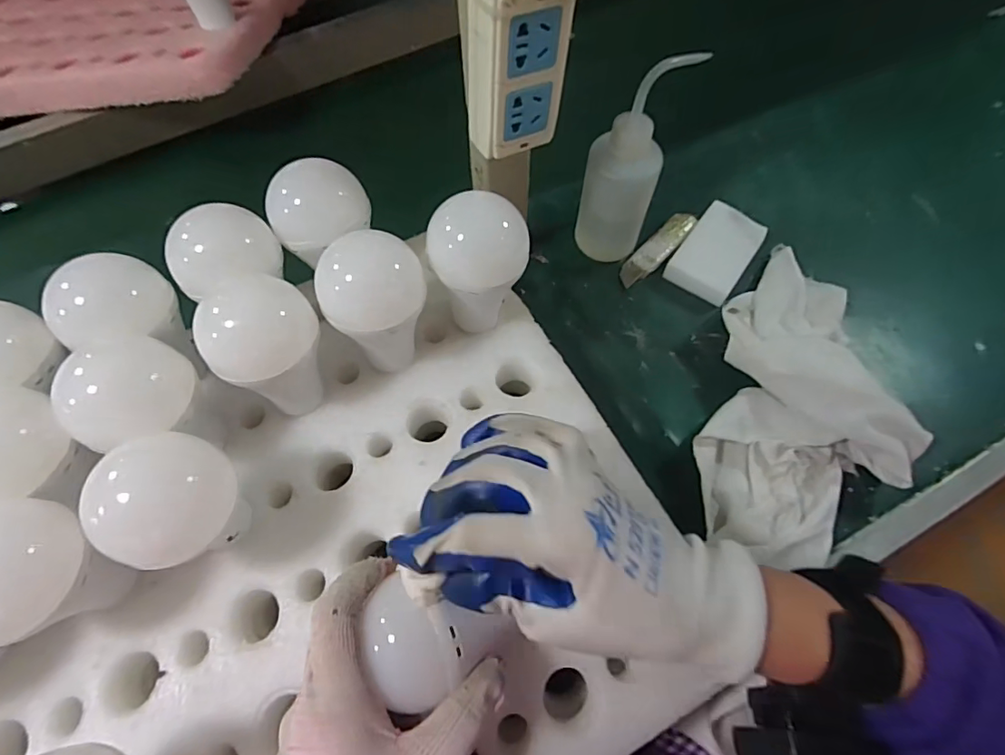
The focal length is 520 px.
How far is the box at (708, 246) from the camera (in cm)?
49.9
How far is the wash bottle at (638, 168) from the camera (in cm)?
44.5
